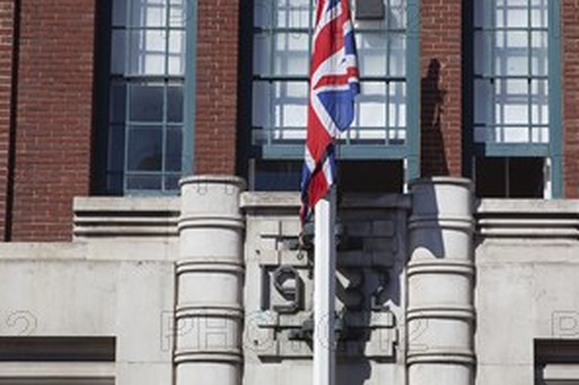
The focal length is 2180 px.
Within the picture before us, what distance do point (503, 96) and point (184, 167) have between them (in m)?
3.23

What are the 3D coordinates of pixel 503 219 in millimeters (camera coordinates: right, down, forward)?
(2025, 259, 20543)

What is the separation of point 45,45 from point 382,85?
3343 mm

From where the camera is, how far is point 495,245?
20.5 meters

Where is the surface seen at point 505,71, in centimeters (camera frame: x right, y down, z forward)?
(215, -121, 2163)

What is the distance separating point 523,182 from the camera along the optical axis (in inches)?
841

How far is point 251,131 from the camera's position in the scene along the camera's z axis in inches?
849

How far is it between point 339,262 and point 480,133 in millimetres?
2239

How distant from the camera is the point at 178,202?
20665mm

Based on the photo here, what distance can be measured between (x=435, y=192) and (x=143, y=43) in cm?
353

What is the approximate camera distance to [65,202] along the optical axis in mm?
21135

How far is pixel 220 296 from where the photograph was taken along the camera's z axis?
20.2 m

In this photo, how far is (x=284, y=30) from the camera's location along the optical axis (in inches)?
859

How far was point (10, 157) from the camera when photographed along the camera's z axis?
2124 centimetres

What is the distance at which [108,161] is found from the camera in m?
21.6

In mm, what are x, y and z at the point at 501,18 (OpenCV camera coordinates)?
(2122, -1741, 21761)

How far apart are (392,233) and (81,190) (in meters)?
3.10

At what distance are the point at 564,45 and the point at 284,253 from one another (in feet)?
11.7
